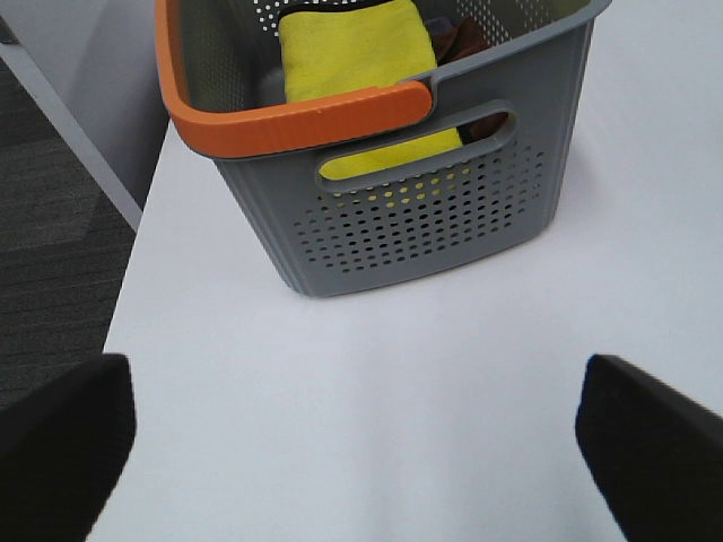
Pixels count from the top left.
### How far away from the viewer does the orange handle at (x=295, y=119) sit? (Unit: meters) Answer in JSON.
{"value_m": 0.276}

### How far away from the viewer does the surface at (x=702, y=443) sit? (Unit: meters) Answer in JSON.
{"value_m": 0.084}

### How far away from the viewer does the surface at (x=698, y=69) sit? (Unit: meters) Answer in JSON.
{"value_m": 0.494}

### How far away from the viewer does the surface at (x=586, y=312) sit? (Unit: meters) Answer in JSON.
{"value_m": 0.379}

### How far away from the viewer does the surface at (x=301, y=241) sit? (Unit: meters) Answer in JSON.
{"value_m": 0.364}

### How far away from the viewer does the surface at (x=327, y=509) sit? (Unit: meters) Answer in JSON.
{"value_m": 0.342}

